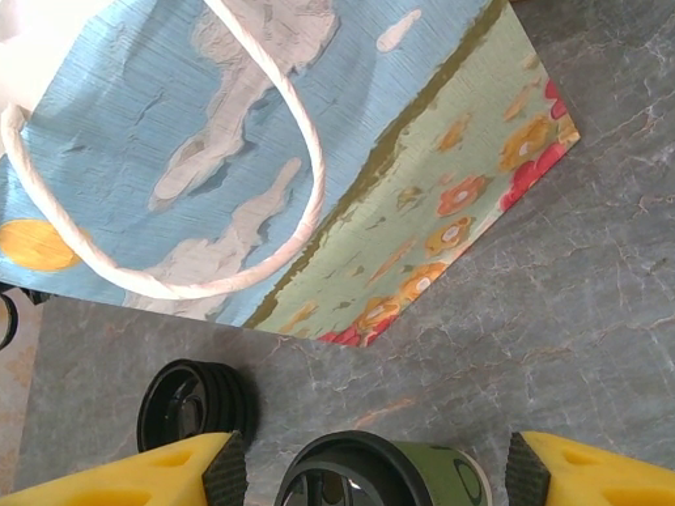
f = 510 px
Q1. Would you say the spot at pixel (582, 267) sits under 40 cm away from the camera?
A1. Yes.

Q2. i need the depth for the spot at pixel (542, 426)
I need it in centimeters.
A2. About 29.2 cm.

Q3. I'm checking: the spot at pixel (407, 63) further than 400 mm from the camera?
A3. No.

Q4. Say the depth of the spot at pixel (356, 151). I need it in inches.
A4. About 9.1 in.

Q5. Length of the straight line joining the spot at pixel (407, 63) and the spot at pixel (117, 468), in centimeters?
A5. About 18.3 cm.

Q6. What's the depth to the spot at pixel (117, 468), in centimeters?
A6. About 7.6 cm.

